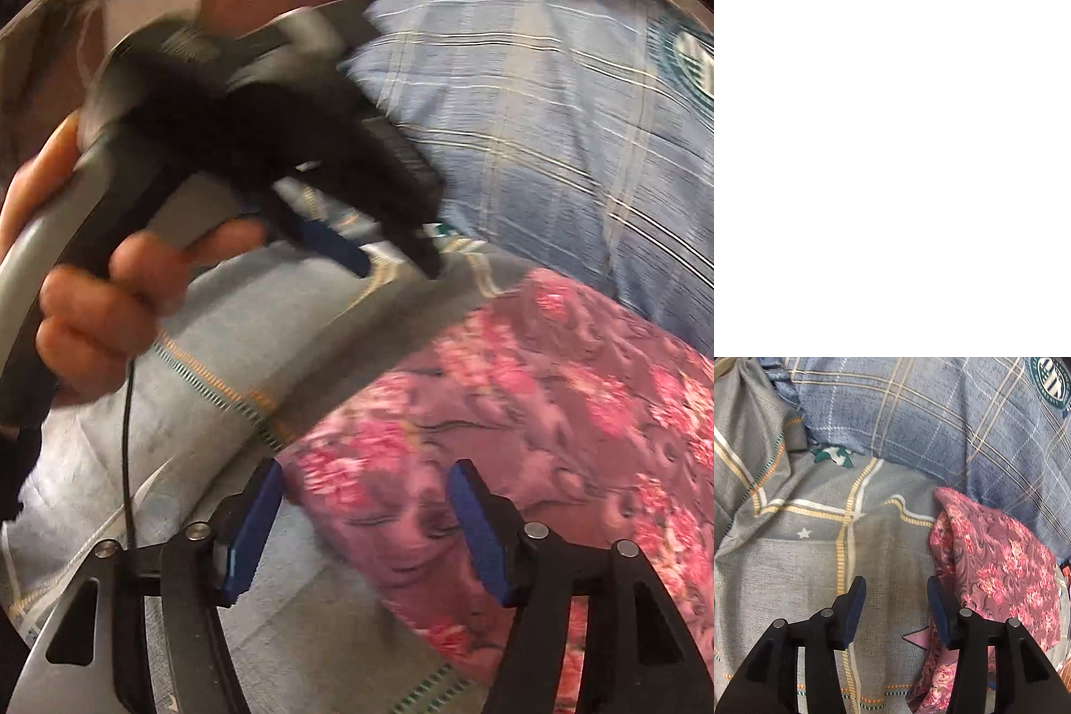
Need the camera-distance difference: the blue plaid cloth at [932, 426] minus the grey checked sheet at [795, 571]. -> 5.3 centimetres
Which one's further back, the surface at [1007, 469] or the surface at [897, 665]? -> The surface at [1007, 469]
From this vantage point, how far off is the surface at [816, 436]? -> 18.4 centimetres
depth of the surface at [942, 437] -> 19.5 centimetres
